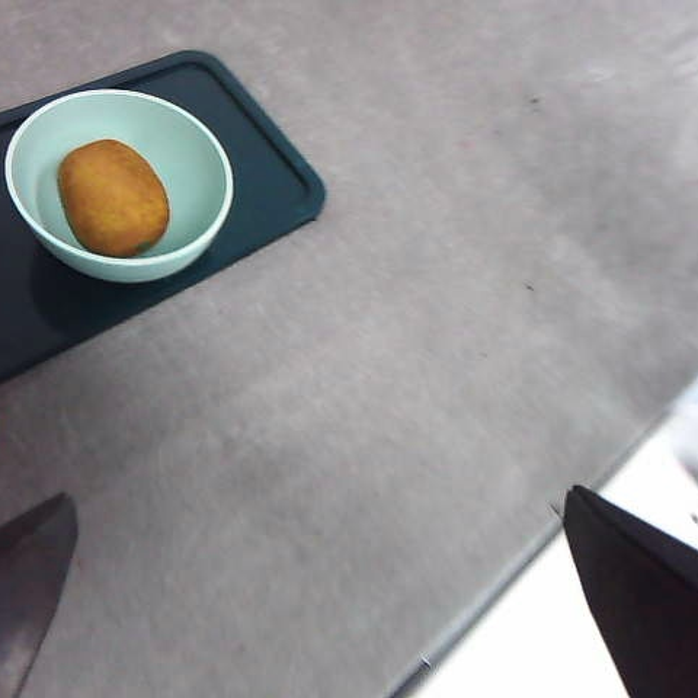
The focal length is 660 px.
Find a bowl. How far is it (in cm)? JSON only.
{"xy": [169, 137], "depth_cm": 41.1}
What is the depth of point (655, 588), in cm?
9.4
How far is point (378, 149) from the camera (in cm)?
50.8
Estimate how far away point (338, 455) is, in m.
0.39
